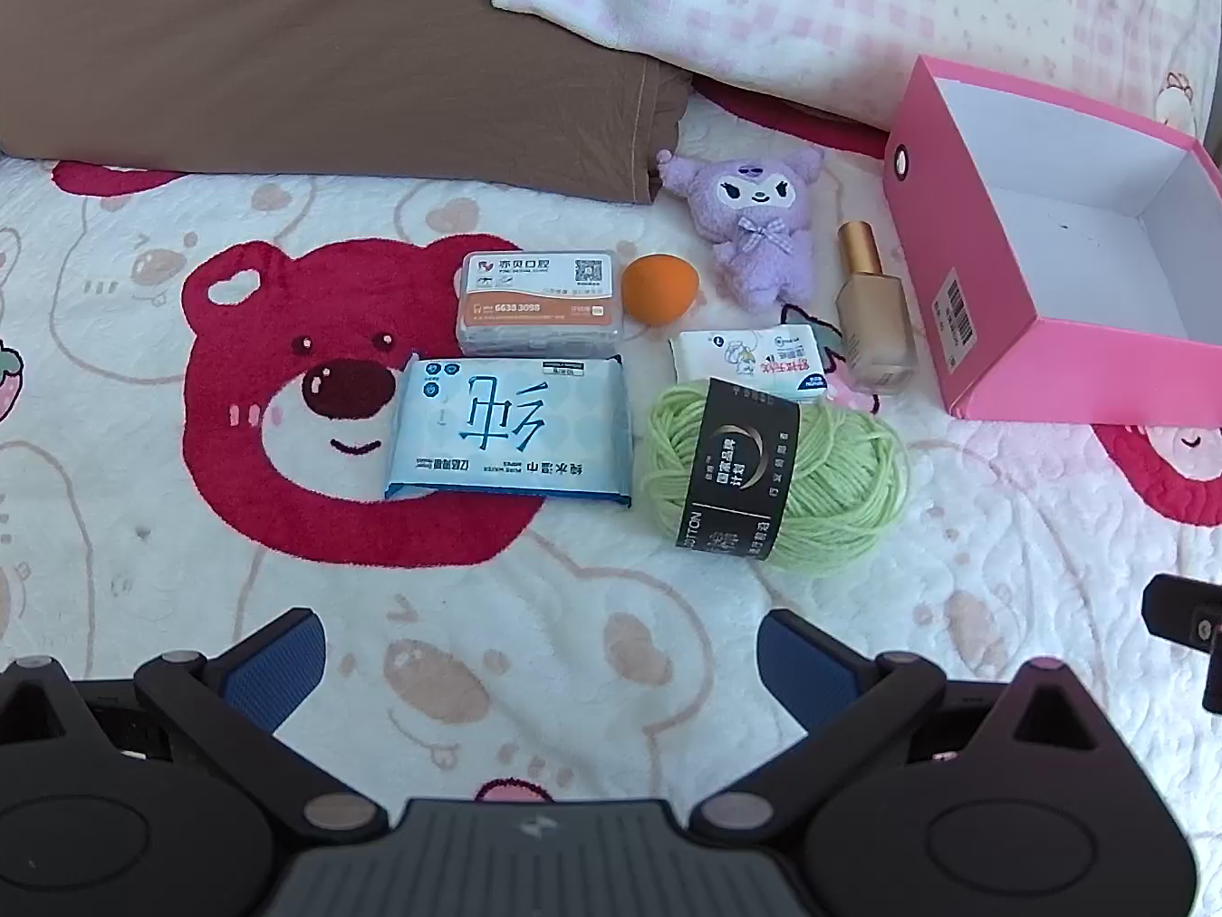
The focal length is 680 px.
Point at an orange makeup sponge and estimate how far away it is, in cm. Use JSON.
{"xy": [660, 284], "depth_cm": 35.9}
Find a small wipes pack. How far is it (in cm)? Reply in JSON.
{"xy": [479, 424], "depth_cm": 34.2}
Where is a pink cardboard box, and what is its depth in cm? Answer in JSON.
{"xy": [1078, 244], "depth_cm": 37.7}
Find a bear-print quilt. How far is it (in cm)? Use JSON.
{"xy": [131, 452], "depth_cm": 36.5}
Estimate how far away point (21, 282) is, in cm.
43.1
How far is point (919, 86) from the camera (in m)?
0.321
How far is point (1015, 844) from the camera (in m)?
0.046
